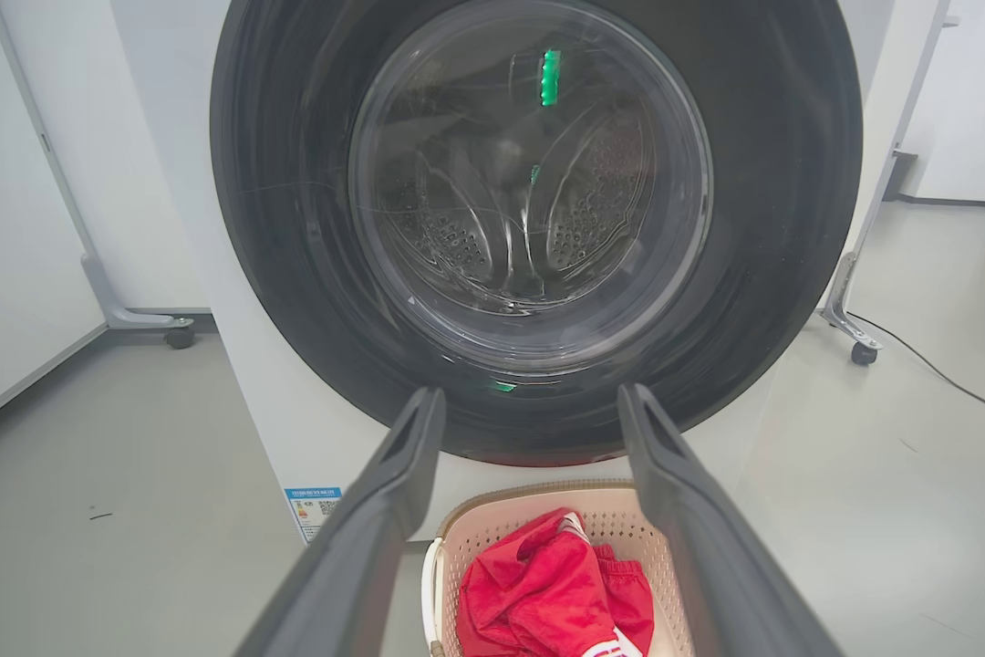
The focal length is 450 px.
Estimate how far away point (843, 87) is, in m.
0.272
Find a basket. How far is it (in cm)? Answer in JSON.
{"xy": [485, 518], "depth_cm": 48.7}
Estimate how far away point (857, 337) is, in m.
1.041
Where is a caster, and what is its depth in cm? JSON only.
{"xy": [863, 354], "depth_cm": 102.5}
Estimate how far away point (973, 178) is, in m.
2.509
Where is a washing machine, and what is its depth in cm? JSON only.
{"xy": [513, 192], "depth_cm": 41.0}
